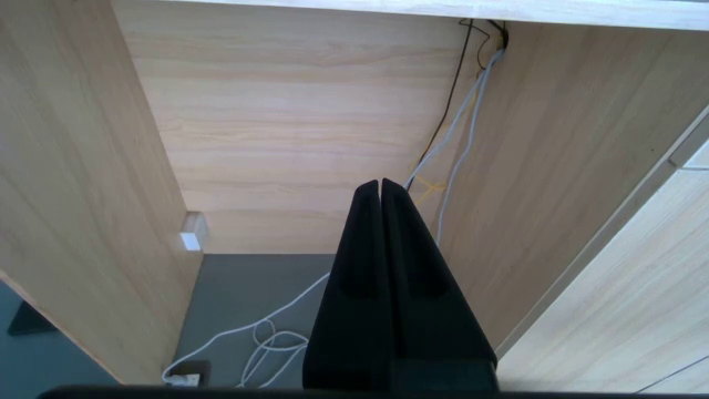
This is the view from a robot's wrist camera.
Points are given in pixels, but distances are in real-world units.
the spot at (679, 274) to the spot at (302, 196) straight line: 784 millimeters.
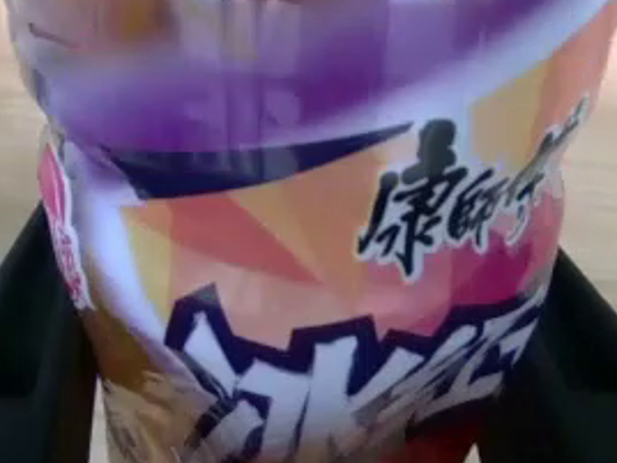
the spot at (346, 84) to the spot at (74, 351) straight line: 48 millimeters.
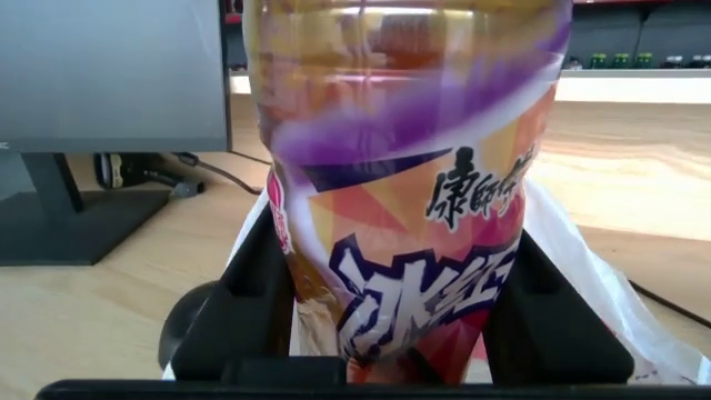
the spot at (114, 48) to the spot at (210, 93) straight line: 110 millimeters.
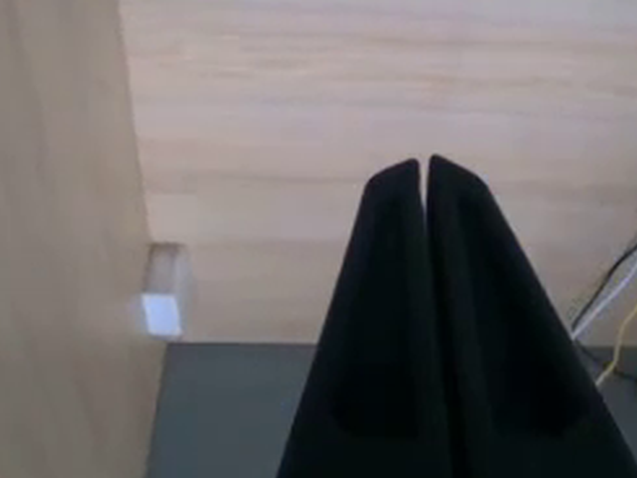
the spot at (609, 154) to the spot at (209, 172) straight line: 442 millimeters.
